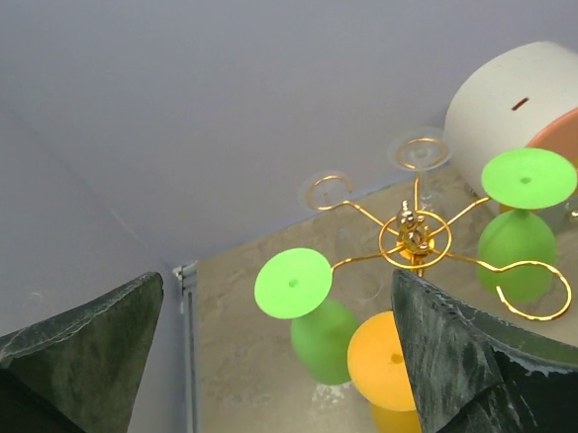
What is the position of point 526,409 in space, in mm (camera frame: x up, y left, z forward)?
(-32, -40, 63)

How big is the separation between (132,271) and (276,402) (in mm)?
343

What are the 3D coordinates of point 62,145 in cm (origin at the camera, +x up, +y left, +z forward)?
(11.3, 36.1, 61.5)

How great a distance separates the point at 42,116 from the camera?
0.577 m

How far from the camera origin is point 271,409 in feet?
1.945

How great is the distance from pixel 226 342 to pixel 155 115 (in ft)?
1.342

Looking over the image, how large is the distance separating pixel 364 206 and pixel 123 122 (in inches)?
18.58

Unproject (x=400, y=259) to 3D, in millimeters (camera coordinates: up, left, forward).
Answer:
(-41, -108, 370)

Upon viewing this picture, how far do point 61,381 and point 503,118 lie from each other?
0.564 m

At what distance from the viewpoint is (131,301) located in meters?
0.119

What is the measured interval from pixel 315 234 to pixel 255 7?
42.5cm

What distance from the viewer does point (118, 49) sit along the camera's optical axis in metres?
0.539

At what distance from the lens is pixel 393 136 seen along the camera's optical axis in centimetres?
73.4

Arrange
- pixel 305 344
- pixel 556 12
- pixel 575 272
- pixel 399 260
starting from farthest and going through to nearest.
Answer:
pixel 556 12 → pixel 575 272 → pixel 305 344 → pixel 399 260

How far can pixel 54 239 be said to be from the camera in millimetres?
541

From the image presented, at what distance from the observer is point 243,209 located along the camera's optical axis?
0.782 m

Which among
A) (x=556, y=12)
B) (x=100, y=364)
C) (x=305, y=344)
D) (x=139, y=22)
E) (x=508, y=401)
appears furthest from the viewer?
(x=556, y=12)

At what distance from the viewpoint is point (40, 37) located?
0.509 metres

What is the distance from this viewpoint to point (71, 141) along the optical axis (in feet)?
2.016

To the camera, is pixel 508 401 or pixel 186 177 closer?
pixel 508 401

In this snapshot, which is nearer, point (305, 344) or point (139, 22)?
point (305, 344)

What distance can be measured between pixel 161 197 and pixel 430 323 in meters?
0.680

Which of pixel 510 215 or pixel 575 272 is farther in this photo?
pixel 575 272
